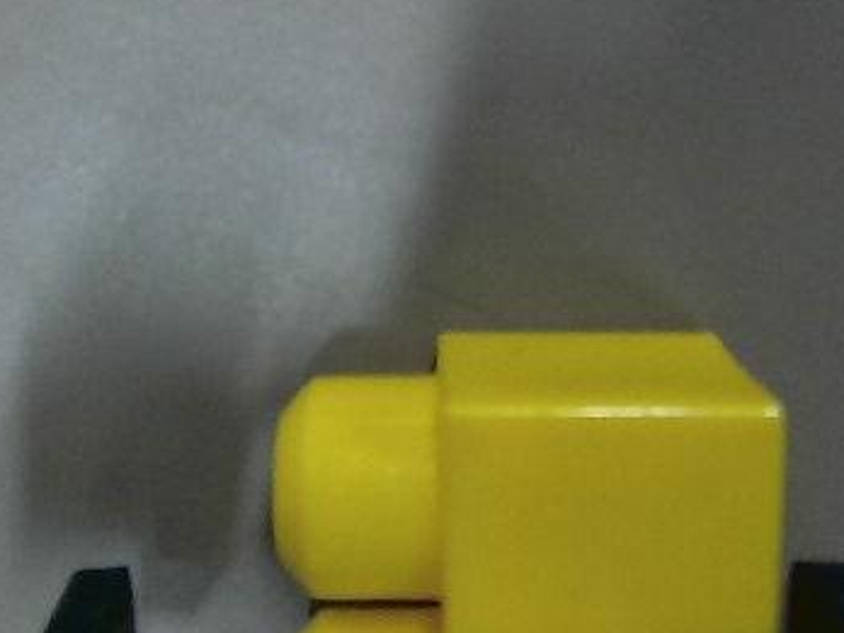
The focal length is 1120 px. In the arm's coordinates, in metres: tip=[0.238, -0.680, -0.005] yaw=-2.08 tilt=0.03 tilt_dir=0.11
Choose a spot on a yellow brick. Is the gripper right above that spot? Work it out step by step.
Yellow brick: pixel (605, 544)
Going straight down, the gripper lands at: (467, 584)
Gap right in the picture: about 0.014 m
Gap up in the picture: about 0.020 m
Picture right, in the arm's axes = (cos(yaw), sin(yaw)) = (cos(-2.08), sin(-2.08)) = (-0.487, -0.873)
Picture up, in the arm's axes = (-sin(yaw), cos(yaw)) = (0.873, -0.487)
Move = gap right * picture right + gap up * picture up = 0.014 * (-0.487, -0.873) + 0.020 * (0.873, -0.487) = (0.011, -0.022) m
Goal = tip + move = (0.238, -0.680) + (0.011, -0.022) = (0.249, -0.702) m
Length of the move = sqrt(0.011^2 + (-0.022)^2) = 0.025 m
Lined up (within 0.02 m)? 0.025 >= 0.02, so no
